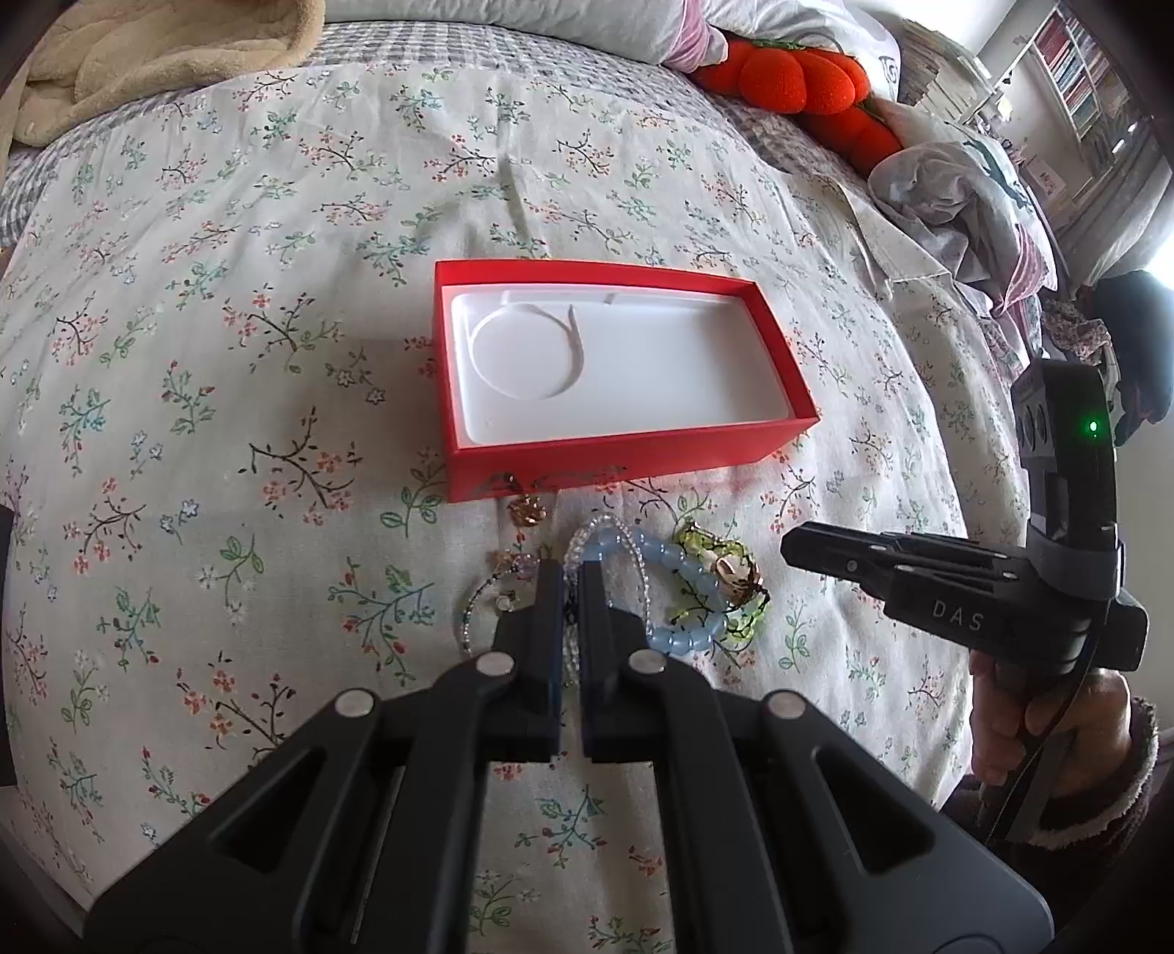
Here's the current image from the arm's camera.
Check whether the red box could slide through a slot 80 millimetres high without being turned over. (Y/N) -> Y.
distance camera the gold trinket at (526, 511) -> 209 millimetres.
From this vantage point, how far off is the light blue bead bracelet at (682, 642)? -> 195 millimetres.
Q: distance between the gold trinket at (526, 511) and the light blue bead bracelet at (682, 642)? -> 97 millimetres.
